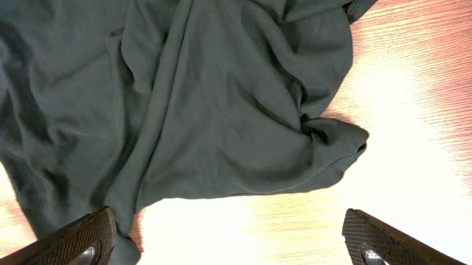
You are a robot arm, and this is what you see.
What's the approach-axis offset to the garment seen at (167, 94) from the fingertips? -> 7.8 inches.
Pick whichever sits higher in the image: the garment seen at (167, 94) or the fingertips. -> The garment seen at (167, 94).
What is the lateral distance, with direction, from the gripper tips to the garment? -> Left 3.1 inches.
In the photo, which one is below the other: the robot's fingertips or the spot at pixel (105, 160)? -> The robot's fingertips.
